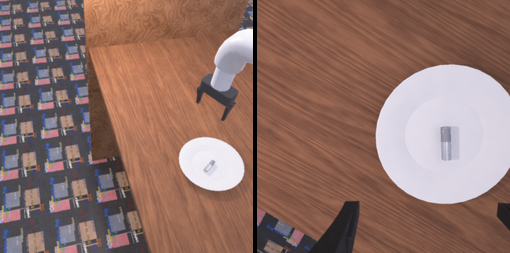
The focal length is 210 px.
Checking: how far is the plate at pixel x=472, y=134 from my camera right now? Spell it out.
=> thirty-two centimetres
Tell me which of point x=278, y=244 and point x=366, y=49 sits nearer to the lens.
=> point x=366, y=49
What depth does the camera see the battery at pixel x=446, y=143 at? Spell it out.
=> thirty-one centimetres
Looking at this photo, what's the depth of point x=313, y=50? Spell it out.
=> thirty-one centimetres
